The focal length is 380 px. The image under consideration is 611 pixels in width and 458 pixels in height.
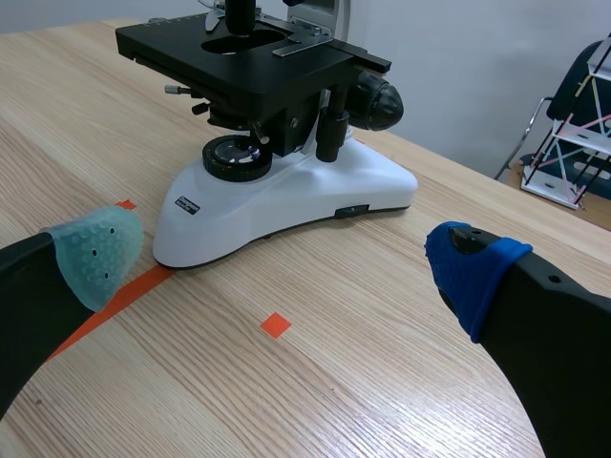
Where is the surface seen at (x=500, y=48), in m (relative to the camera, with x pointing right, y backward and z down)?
(0.605, -1.182, -0.574)

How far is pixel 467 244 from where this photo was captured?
0.098 meters

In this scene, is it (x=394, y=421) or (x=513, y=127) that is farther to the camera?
(x=513, y=127)

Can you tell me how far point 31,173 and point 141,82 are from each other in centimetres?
27.1

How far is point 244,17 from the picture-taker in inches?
10.68

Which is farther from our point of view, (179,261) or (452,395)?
(179,261)

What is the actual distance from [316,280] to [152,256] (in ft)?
0.516

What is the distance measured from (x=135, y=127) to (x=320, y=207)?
30.3 centimetres

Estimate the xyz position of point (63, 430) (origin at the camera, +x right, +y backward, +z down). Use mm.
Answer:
(-160, -237, 131)

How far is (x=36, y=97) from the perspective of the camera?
0.535 meters

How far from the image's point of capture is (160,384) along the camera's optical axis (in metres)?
0.267

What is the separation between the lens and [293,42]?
29.1 cm

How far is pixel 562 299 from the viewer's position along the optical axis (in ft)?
0.231

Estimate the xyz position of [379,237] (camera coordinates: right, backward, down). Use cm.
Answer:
(7.6, -41.9, 1.1)

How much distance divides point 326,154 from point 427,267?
161 mm

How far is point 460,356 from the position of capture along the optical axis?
0.320 metres

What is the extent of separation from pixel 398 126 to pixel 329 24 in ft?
3.797

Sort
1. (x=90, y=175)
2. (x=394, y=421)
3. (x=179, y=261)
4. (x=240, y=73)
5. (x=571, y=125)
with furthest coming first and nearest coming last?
(x=571, y=125) → (x=90, y=175) → (x=179, y=261) → (x=394, y=421) → (x=240, y=73)

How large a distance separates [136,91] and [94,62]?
5.51 inches

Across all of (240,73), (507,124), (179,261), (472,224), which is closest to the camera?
(240,73)

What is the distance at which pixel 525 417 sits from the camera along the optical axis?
0.944ft

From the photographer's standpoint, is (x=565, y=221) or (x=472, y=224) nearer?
(x=472, y=224)

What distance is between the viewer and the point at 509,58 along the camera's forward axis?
3.903 ft
